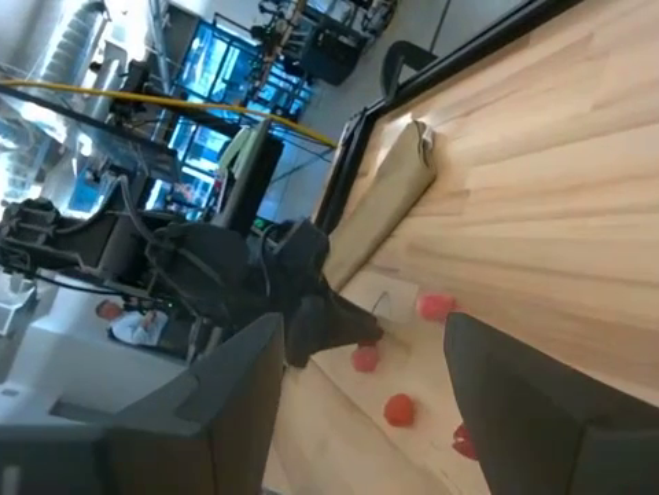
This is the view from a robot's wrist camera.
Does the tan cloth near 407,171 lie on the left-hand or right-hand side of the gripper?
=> Right.
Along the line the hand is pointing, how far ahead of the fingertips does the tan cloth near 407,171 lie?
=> About 0.410 metres.
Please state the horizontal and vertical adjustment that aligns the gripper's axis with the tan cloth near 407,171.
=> 0.077 metres to the right / 0.038 metres down.
